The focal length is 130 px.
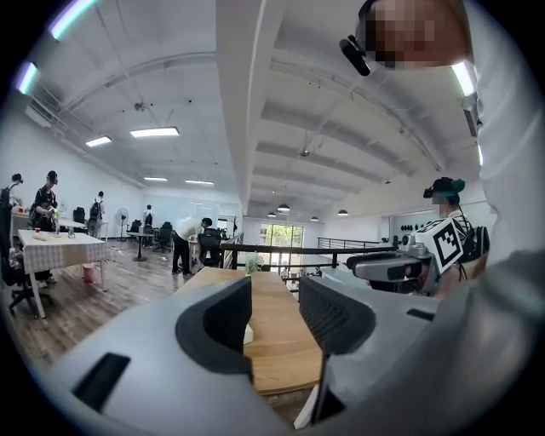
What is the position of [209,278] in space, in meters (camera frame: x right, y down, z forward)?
(-0.571, 0.535, 0.977)

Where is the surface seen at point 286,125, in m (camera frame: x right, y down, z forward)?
(0.269, -2.162, 2.688)

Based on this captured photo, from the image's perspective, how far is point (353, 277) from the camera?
4.032 ft

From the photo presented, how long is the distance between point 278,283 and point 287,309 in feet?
1.371

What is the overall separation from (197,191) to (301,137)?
4.946m

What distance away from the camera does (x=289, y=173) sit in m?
5.089

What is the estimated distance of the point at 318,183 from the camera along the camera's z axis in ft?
17.695

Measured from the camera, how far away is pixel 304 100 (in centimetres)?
189.8

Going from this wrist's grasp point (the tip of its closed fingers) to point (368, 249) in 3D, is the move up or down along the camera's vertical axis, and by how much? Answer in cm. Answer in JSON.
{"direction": "down", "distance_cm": 53.9}

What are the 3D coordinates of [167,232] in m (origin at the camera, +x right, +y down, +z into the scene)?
(-4.188, 0.617, 4.122)

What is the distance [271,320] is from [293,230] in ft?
18.686

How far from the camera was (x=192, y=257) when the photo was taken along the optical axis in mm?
3405

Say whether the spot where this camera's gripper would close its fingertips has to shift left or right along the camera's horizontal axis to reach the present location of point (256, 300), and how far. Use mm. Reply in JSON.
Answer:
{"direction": "left", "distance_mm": 127}

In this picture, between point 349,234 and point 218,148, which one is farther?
point 349,234

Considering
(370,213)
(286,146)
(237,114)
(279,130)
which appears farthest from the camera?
(370,213)

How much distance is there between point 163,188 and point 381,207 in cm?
1005.3

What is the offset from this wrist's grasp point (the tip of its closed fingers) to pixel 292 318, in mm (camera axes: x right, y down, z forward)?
(83, 483, 459)

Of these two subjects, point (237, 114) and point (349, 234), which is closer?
point (237, 114)

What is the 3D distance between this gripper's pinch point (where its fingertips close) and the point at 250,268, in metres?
0.849

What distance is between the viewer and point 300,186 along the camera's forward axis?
5817mm

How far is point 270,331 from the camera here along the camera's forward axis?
457 millimetres

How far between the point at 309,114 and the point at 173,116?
3151 millimetres

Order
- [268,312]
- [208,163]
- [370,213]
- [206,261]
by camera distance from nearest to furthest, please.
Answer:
[268,312], [206,261], [208,163], [370,213]

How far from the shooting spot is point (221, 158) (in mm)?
4270

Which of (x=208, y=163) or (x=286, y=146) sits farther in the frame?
(x=208, y=163)

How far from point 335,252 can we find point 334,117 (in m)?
2.693

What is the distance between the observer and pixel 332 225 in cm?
650.5
